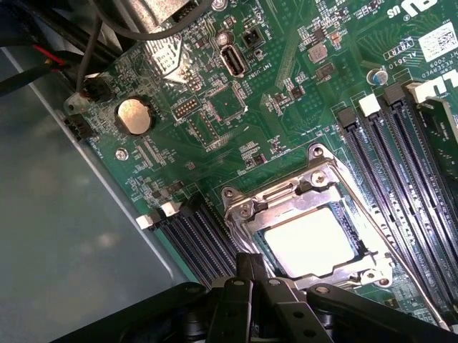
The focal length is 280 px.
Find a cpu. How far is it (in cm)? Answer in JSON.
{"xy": [311, 239], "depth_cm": 16.3}
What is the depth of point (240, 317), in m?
0.082
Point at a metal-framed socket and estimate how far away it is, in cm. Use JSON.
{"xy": [314, 215], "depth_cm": 15.7}
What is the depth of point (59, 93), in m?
0.172
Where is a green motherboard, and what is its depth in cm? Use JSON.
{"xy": [244, 100], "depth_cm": 14.9}
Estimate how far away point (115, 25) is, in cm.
11.1
